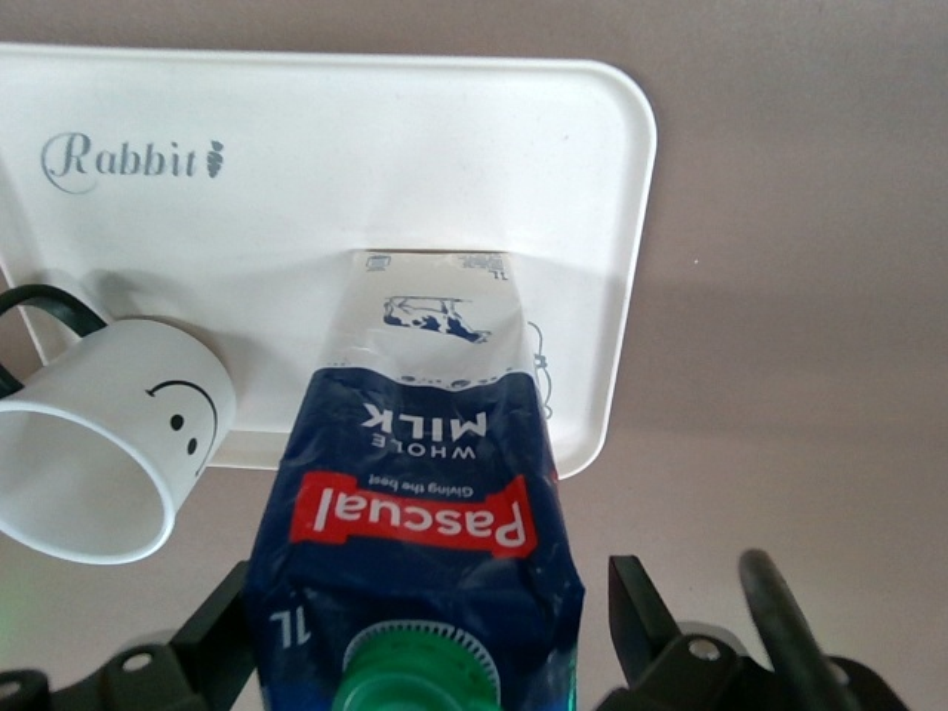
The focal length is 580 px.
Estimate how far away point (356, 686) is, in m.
0.105
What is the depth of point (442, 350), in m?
0.194
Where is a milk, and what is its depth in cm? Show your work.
Location: (422, 489)
Edges: (274, 480), (557, 480)
Apparent size = 557 - 274 = 283 px
Real size ~ 7.0 cm
Depth = focal length * real size / apparent size = 580 * 7.0 / 283 = 14.3 cm
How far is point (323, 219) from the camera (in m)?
0.271
